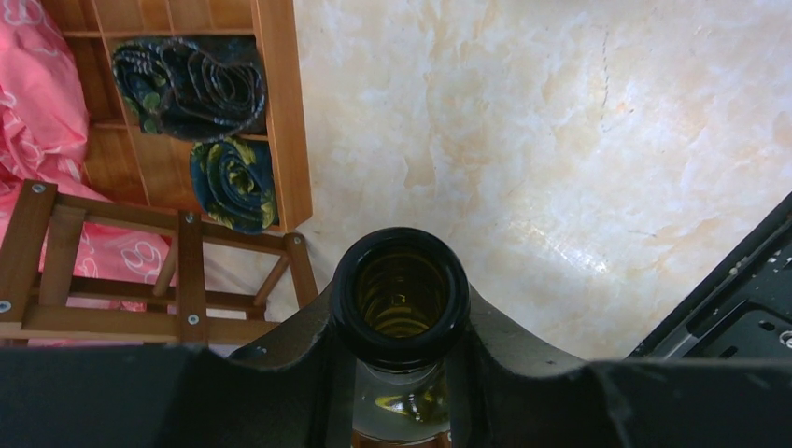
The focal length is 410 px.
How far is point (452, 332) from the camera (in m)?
0.088
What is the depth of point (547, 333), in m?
0.380
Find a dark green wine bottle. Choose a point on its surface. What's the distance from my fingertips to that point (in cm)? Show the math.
Where the fingertips would meet: pixel (402, 276), depth ≈ 14.9 cm
Dark green wine bottle: pixel (400, 303), depth ≈ 11.8 cm
Ahead = object depth − fingertip depth = 11.8 − 14.9 = -3.1 cm
Right of the fingertips ≈ -0.1 cm
Down from the fingertips ≈ 0.4 cm
Straight-line distance = √(ahead² + right² + down²) = √((-3.1)² + (-0.1)² + 0.4²) = 3.1 cm
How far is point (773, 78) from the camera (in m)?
0.254
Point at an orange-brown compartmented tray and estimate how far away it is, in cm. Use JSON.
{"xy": [135, 161], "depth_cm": 39.9}
